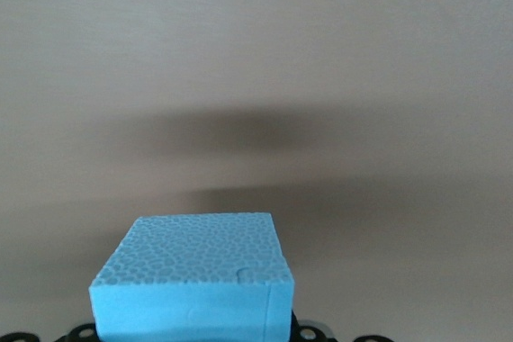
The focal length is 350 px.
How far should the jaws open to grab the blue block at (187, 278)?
5.8 cm
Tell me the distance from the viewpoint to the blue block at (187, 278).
10.1 cm
